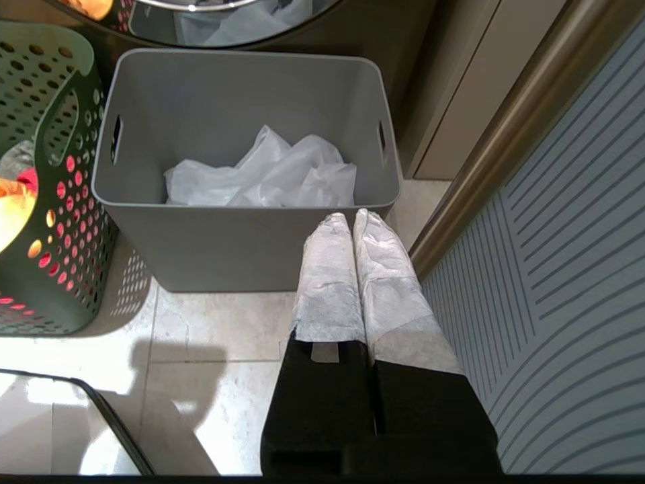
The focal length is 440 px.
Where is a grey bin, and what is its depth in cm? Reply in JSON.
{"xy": [234, 249], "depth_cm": 58.7}
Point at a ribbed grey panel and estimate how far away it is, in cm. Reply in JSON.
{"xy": [589, 268], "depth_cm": 26.6}
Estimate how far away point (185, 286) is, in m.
0.712
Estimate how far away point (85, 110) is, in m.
0.549
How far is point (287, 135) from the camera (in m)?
0.735
